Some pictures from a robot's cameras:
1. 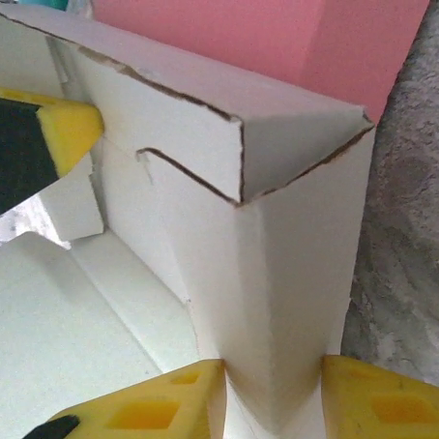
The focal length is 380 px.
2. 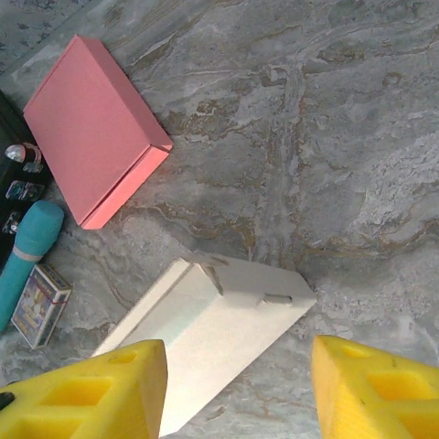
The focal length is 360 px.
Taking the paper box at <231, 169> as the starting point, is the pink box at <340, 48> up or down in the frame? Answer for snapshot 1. up
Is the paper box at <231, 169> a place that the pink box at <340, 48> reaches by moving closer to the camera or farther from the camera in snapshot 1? closer
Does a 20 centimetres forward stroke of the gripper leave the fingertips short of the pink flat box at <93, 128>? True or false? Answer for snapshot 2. true
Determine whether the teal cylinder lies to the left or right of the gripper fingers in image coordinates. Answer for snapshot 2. left
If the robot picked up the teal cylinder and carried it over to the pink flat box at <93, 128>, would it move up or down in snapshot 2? up
